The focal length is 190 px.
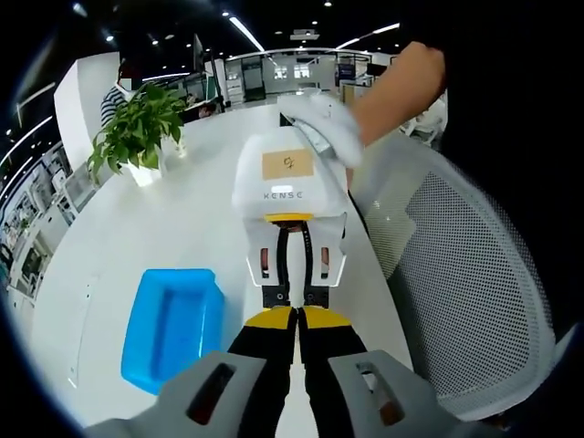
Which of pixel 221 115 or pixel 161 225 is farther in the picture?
pixel 221 115

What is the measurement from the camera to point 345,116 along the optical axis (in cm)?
8.6

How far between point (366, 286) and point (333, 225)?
134 millimetres

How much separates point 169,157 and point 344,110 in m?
0.89

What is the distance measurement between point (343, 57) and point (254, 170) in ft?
20.61

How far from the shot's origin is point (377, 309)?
209 millimetres

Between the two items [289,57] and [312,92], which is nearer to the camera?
[312,92]

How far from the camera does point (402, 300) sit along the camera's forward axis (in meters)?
0.23

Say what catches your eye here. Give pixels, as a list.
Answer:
- grey mesh chair (474,292)

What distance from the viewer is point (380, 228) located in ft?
1.03

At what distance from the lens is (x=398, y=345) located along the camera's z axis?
0.17m

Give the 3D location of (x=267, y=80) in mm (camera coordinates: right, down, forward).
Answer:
(-858, -4264, 4768)

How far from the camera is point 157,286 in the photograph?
8.55 inches

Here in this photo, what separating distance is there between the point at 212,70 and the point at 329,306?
200.7 centimetres

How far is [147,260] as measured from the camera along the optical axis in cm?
28.5

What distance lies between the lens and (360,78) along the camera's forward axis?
4087 millimetres

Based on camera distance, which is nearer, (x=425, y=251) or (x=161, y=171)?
(x=425, y=251)

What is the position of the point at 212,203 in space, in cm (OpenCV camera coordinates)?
(-18.6, -3.5, 40.1)
